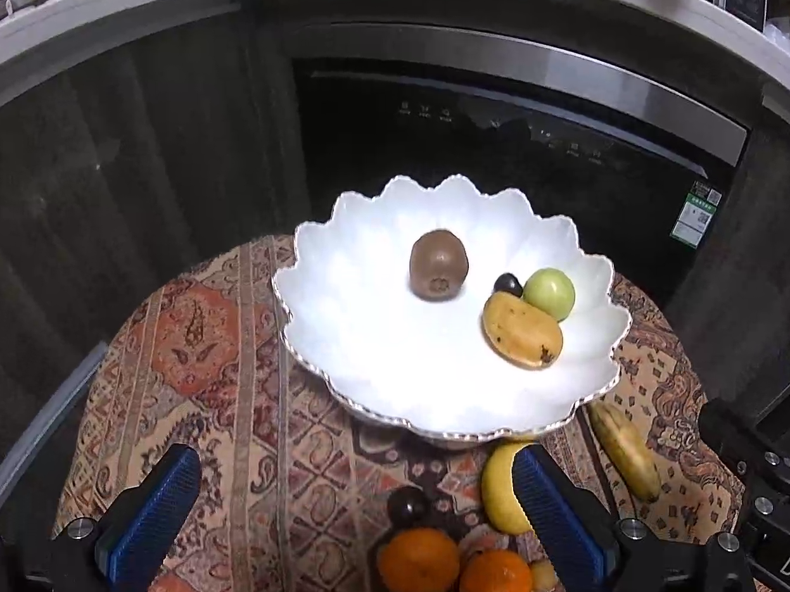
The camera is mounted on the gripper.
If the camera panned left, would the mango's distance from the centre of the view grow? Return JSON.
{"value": "yes"}
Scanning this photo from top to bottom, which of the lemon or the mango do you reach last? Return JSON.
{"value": "the lemon"}
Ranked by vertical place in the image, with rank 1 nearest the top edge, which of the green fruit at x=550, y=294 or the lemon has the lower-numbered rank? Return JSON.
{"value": "the green fruit"}
